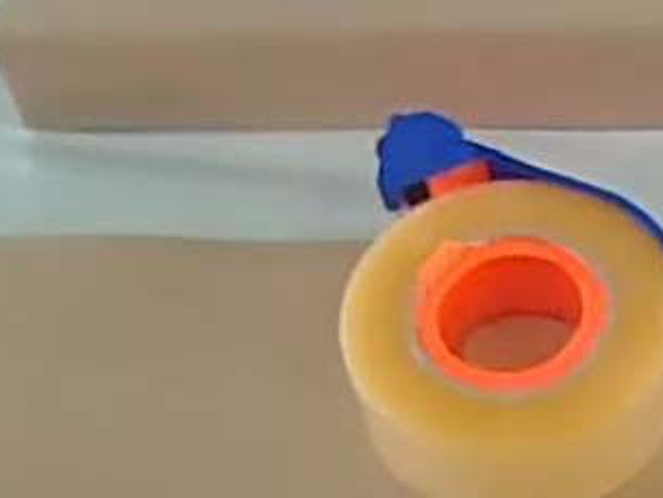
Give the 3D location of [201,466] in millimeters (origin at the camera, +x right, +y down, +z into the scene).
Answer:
(-52, 86, 582)

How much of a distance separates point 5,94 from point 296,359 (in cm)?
23.6

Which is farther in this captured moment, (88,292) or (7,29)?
(7,29)

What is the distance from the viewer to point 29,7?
2.234 ft

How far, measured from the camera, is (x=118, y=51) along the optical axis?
0.701 meters

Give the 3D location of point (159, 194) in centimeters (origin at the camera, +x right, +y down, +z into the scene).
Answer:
(-8.2, -2.6, 71.2)

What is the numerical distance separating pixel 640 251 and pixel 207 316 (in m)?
0.184

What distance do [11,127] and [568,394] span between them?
0.343 m

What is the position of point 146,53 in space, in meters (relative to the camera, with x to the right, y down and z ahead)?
(-0.087, -0.093, 0.702)

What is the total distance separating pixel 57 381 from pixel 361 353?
0.135m

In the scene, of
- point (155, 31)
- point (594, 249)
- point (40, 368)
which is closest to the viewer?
point (594, 249)

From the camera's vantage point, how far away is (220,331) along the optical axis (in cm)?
61.3

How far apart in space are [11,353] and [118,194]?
124 millimetres

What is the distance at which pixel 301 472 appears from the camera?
0.575 meters

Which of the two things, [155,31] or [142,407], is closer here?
[142,407]

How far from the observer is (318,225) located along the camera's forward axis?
68.7cm

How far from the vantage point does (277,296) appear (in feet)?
2.048

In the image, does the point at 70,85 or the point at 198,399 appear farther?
the point at 70,85

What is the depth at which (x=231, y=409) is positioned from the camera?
0.593 m

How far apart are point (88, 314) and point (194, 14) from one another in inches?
5.83

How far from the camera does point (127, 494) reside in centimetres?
58.0

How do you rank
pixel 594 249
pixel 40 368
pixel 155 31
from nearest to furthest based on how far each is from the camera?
1. pixel 594 249
2. pixel 40 368
3. pixel 155 31

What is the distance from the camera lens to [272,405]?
0.592m
